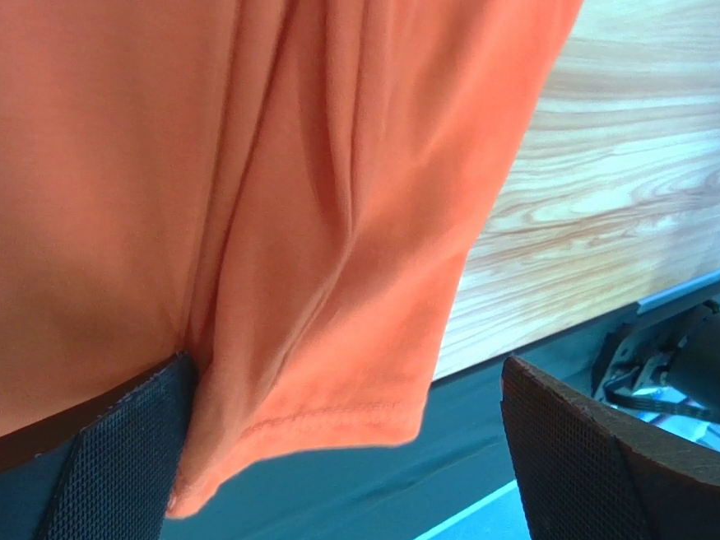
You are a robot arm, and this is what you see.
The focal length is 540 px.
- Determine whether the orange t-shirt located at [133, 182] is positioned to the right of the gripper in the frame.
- Nope
